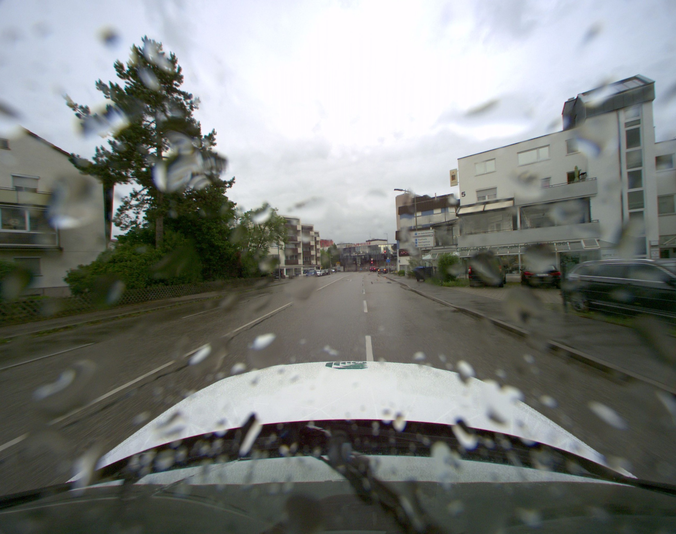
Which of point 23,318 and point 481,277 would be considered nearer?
point 23,318

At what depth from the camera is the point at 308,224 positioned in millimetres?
72825

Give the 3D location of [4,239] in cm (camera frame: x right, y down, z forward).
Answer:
(-2075, -157, 1552)

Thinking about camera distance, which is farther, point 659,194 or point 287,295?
point 659,194

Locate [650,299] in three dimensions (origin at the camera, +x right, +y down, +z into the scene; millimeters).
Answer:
(5848, 641, 4804)

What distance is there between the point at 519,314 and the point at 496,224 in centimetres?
2275

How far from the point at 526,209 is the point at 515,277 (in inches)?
288

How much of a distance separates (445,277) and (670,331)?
552 inches

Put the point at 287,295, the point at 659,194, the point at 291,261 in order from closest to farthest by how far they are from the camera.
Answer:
the point at 287,295
the point at 659,194
the point at 291,261

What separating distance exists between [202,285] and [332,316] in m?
15.0

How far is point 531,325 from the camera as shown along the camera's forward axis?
224 inches

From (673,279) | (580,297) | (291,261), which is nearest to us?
(673,279)

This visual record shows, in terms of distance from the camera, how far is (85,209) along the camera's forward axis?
18.7m

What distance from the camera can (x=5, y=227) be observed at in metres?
16.1

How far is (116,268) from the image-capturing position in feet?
43.3

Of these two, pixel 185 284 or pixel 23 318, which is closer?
pixel 23 318

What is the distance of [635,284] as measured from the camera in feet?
16.6

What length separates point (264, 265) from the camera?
107 feet

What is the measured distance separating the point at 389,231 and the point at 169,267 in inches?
687

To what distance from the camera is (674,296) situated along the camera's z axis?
435cm

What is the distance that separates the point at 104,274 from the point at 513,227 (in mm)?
30337

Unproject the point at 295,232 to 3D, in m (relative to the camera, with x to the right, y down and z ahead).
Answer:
(-11.72, -8.06, 62.82)

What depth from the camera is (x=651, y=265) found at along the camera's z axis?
4.71 metres
